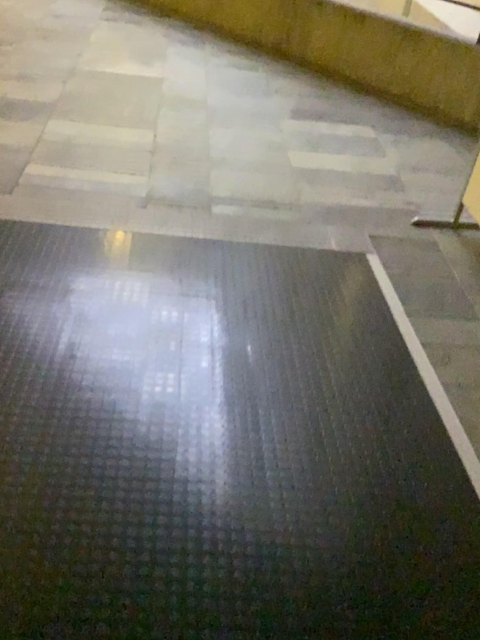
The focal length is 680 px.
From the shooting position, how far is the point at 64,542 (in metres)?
1.52

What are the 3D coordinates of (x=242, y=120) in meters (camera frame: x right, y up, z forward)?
(0.02, 1.24, 4.21)

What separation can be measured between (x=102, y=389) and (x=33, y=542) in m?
0.56

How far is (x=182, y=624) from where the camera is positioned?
1389mm

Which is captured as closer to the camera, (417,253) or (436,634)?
(436,634)

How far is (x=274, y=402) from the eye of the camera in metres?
2.04

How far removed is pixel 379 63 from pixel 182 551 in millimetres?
4239

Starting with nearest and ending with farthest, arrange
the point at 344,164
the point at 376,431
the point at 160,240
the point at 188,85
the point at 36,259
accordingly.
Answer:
the point at 376,431 < the point at 36,259 < the point at 160,240 < the point at 344,164 < the point at 188,85

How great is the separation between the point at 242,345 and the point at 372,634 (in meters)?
1.05

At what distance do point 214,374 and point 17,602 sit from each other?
92 centimetres

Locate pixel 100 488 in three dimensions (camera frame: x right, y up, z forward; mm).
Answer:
(-344, -413, 1665)

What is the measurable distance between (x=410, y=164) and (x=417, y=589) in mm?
2966

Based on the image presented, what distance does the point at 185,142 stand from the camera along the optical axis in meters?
3.81

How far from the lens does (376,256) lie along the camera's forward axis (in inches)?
118

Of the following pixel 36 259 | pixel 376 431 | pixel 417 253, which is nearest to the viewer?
pixel 376 431

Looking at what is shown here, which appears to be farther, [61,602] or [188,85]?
[188,85]

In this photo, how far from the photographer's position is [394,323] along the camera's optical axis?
252 cm

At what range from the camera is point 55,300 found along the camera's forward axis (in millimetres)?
2346

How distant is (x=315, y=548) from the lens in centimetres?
161

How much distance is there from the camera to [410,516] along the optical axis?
1.74 m

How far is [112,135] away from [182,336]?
75.3 inches

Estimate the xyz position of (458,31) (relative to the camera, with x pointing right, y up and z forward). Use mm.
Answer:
(1489, 1967, 4639)

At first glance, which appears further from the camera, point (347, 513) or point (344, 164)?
point (344, 164)
